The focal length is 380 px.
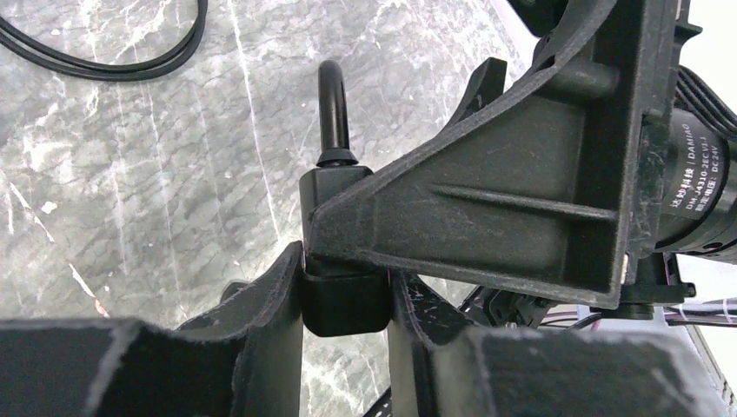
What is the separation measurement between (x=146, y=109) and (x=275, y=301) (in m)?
0.247

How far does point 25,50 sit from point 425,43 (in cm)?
37.5

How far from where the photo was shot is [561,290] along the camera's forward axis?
9.5cm

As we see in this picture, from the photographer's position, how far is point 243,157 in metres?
0.302

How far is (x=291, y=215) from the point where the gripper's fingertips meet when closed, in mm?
174

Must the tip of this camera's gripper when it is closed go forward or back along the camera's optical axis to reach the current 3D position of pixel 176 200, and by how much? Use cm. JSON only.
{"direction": "forward", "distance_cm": 12.0}

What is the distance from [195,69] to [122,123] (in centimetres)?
7.2

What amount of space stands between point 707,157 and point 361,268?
0.124 metres

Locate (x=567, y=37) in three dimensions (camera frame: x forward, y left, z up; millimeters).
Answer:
(104, -56, 49)

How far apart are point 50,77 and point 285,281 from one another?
10.08 inches

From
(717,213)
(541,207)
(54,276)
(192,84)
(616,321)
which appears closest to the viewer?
(541,207)

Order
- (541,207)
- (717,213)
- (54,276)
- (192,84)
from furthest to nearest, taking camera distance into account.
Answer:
(192,84) → (54,276) → (717,213) → (541,207)

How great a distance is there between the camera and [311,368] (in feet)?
0.963

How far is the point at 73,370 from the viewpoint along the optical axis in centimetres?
3.3

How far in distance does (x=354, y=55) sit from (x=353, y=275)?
333 mm

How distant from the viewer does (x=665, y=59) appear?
100mm

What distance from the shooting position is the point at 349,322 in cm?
11.0

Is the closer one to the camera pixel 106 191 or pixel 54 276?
pixel 54 276

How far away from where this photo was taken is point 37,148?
9.17 inches

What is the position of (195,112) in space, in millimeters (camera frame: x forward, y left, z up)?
(290, 133, 76)

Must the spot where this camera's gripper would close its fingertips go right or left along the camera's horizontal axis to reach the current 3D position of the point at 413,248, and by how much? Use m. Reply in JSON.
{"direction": "right", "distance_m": 0.018}

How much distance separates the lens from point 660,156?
0.113 meters

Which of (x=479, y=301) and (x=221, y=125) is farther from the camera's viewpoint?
(x=479, y=301)

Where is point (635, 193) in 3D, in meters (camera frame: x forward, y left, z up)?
(0.111, -0.080, 0.005)

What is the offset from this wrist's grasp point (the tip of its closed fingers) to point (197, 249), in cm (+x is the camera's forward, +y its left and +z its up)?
(12.0, 11.6, -1.1)

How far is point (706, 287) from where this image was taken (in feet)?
1.036
